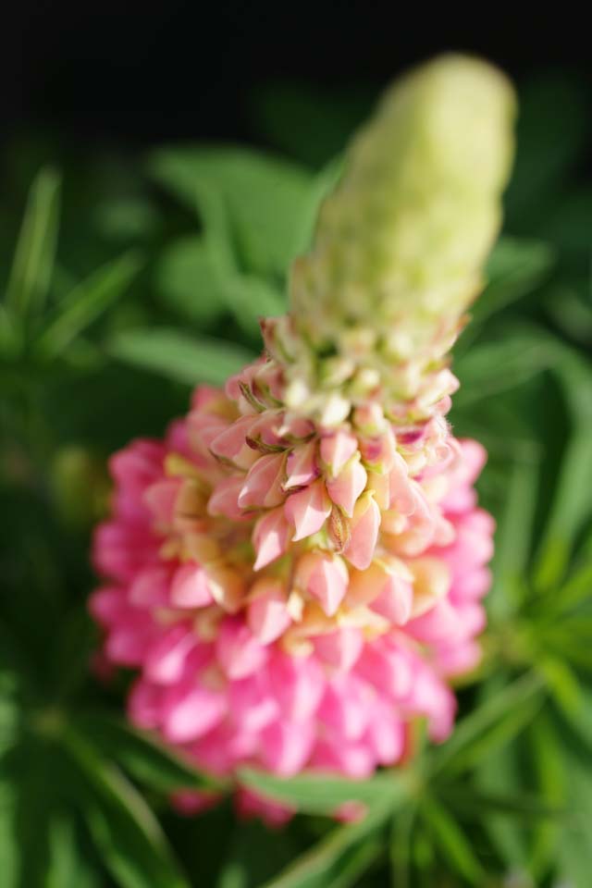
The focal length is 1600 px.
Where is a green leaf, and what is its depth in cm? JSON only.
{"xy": [329, 790], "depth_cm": 32.0}
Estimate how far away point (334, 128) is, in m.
0.470
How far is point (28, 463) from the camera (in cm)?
38.4
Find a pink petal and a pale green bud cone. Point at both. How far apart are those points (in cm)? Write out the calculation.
Pink petal: pixel (363, 532), depth ≈ 25.9 cm
Pale green bud cone: pixel (403, 240), depth ≈ 21.9 cm
Gap across the image ≈ 4.2 cm
Depth gap = 25.9 - 21.9 = 4.0 cm
Straight-line distance = sqrt(gap across the image^2 + depth gap^2) = sqrt(4.2^2 + 4.0^2) = 5.8 cm
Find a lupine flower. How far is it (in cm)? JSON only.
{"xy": [324, 478], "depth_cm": 25.6}
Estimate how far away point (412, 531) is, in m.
0.276
